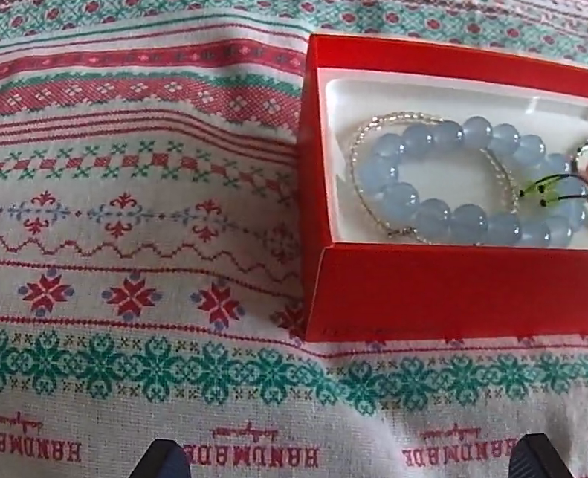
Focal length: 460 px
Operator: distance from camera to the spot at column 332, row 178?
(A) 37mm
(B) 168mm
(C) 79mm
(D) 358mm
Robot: B
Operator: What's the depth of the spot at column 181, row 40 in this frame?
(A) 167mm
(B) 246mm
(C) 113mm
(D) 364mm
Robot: B
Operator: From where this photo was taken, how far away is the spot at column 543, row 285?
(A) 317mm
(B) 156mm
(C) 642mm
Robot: B
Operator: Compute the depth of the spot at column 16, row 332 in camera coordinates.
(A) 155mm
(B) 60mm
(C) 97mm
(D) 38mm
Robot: A
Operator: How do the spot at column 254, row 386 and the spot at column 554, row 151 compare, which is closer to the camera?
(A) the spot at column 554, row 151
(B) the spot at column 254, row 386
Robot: B
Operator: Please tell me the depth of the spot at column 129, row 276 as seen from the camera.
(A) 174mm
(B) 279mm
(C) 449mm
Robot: A
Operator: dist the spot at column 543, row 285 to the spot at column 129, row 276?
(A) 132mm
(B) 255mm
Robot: A
